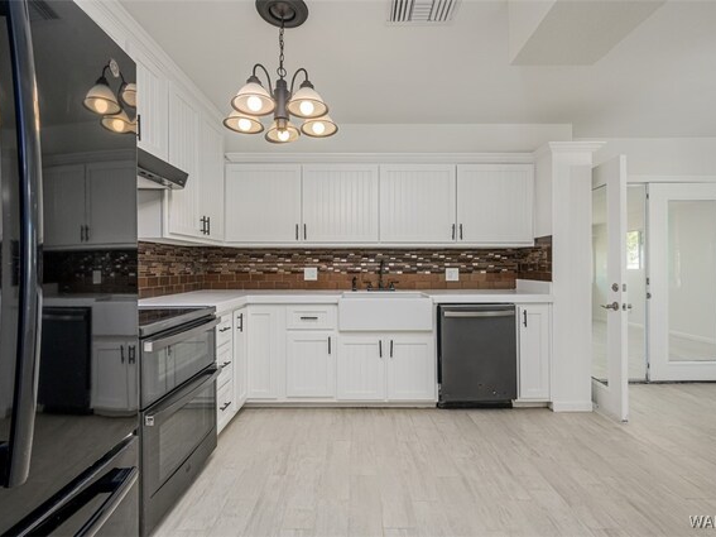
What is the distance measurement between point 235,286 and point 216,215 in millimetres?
797

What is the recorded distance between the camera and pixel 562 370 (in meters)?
3.12

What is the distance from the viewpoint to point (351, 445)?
8.18 ft

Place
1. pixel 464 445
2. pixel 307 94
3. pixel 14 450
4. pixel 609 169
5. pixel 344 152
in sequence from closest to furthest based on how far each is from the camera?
pixel 14 450, pixel 307 94, pixel 464 445, pixel 609 169, pixel 344 152

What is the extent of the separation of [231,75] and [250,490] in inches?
105

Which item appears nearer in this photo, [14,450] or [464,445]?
[14,450]

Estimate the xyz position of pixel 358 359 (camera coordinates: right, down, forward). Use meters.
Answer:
(0.00, 0.75, 3.10)

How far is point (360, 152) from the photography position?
3.59 metres

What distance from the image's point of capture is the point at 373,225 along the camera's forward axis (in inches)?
138

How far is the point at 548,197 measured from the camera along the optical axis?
321 centimetres

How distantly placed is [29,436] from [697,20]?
3.31 m

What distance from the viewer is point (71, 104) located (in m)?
0.79

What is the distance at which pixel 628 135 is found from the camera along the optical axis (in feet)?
12.5

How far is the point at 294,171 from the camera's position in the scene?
3501 millimetres

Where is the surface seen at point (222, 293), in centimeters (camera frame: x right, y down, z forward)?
(-121, 23, 335)

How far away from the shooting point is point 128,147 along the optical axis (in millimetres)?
1042

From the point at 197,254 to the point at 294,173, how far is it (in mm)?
1217

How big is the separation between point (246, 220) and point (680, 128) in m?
4.28

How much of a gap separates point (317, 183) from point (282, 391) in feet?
6.12

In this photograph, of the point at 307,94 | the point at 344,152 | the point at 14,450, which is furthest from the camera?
the point at 344,152

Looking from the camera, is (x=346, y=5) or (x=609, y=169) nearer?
(x=346, y=5)

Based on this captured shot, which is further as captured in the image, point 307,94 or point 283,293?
point 283,293

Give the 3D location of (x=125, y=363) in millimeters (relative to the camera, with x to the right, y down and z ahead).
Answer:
(-643, 262, 1034)
